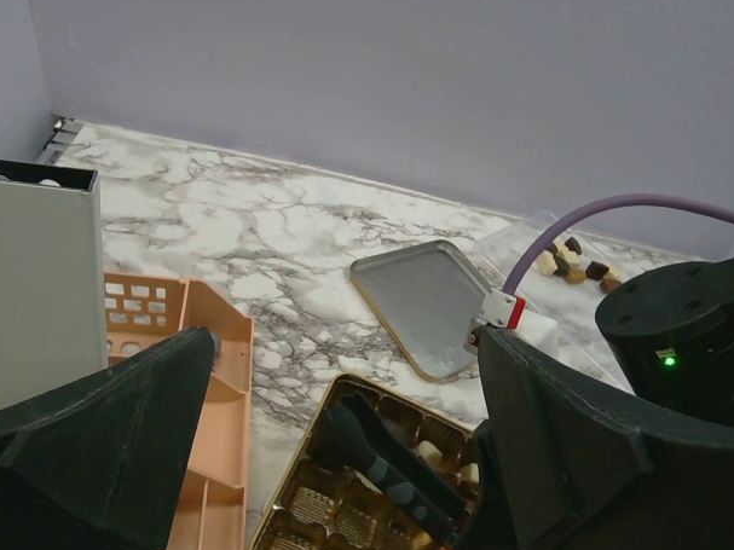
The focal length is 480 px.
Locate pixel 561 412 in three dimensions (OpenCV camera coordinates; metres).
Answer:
(0.037, 0.026, 0.089)

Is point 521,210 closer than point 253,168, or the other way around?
point 253,168

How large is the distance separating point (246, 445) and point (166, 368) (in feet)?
0.960

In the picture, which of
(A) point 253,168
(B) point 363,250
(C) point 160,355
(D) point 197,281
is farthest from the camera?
(A) point 253,168

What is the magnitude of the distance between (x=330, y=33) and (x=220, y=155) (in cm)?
23.2

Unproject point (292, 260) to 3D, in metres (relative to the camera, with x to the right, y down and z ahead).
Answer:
(-0.094, -0.018, 0.593)

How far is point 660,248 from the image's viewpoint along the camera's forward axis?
90.3 cm

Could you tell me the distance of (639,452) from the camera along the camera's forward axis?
0.064 m

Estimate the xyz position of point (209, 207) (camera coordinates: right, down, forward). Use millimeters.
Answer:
(-203, -88, 612)

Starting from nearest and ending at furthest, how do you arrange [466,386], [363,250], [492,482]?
1. [492,482]
2. [466,386]
3. [363,250]

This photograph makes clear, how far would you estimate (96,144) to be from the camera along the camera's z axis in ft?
2.071

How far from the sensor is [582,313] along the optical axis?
2.269ft

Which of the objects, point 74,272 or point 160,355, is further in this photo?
point 74,272

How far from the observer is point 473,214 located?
0.785 meters

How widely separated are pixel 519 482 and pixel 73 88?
2.467ft

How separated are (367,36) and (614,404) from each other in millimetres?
625

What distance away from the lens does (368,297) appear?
58.0 cm

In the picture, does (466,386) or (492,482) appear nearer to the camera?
(492,482)

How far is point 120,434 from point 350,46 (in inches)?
24.56

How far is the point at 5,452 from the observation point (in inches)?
2.46

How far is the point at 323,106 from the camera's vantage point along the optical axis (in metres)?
0.678

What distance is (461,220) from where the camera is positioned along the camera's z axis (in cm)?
76.3

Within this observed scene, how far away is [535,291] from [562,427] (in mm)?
640
